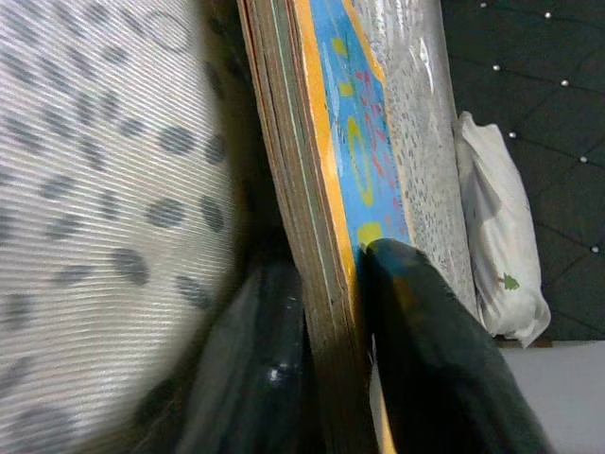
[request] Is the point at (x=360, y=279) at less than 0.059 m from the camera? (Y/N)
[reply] N.
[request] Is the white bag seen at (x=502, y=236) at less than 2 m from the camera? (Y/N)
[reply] Y.
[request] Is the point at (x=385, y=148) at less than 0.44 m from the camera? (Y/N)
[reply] Y.
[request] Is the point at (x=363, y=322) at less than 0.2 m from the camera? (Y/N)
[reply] Y.
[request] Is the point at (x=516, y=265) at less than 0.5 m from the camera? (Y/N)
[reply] N.
